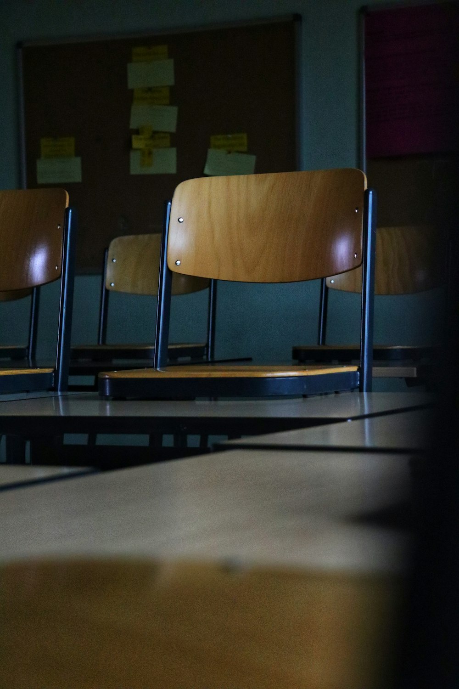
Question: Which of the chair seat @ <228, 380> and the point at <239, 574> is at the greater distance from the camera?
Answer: the chair seat @ <228, 380>

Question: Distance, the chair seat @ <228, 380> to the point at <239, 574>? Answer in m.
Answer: 1.15 metres

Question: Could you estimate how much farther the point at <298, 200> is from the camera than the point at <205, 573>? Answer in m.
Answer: 1.68 metres

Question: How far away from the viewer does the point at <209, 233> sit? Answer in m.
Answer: 2.91 metres

